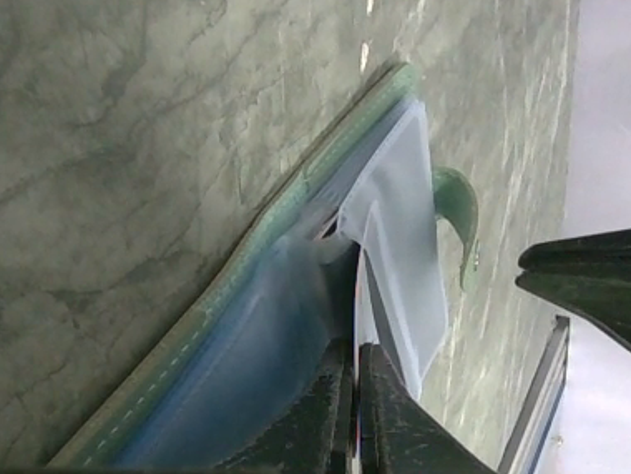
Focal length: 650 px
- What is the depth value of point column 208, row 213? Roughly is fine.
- 124 millimeters
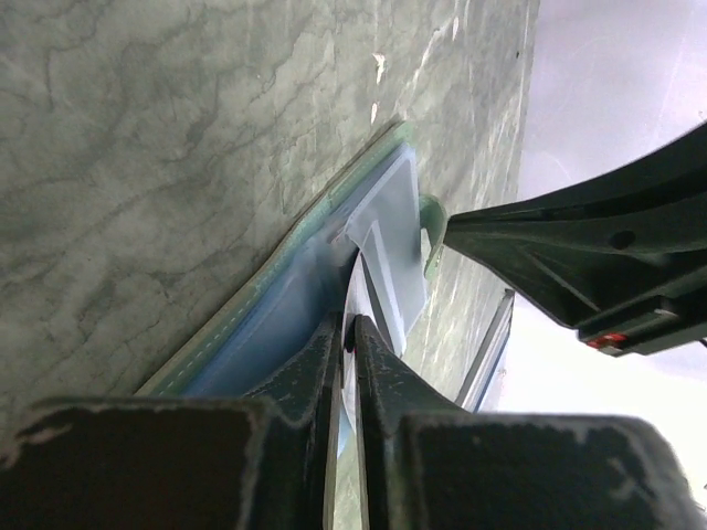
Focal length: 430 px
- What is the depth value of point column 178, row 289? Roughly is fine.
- 100 millimeters
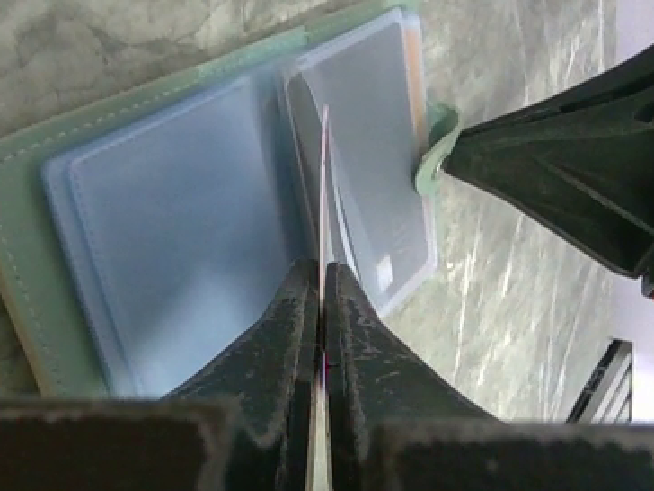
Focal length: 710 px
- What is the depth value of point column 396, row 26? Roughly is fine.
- 211 millimeters
